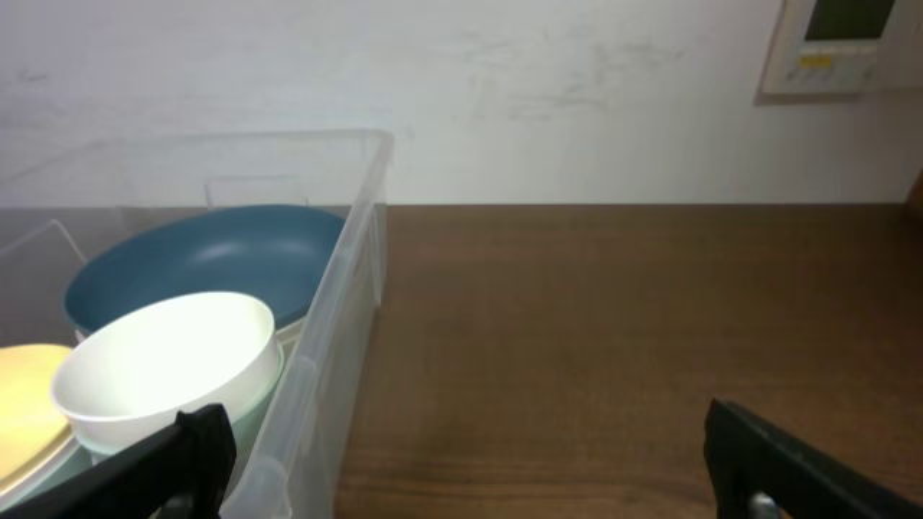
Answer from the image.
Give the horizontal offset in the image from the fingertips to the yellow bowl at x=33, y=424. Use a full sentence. Compared with the fingertips, the yellow bowl at x=33, y=424 sits off to the side by 0.207 m to the left.
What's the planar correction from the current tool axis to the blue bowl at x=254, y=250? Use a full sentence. To center the blue bowl at x=254, y=250 on the tool axis, the gripper moves 0.189 m to the left and 0.101 m down.
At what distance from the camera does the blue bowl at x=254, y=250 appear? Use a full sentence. The range from the camera to the blue bowl at x=254, y=250 is 0.430 m.
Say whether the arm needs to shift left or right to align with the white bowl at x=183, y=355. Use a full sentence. With the gripper as reference, the white bowl at x=183, y=355 sits to the left.
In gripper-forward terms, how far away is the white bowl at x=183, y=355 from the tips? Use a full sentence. The approach-axis offset between the TCP and the white bowl at x=183, y=355 is 0.097 m.
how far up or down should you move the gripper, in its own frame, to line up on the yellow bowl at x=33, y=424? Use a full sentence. The TCP, moving up or down in the tool frame to center on the yellow bowl at x=33, y=424, needs to go 0.097 m down.
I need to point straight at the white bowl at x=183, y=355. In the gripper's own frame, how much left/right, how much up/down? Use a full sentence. The in-plane displacement from the gripper axis to the white bowl at x=183, y=355 amounts to 0.122 m to the left and 0.054 m down.
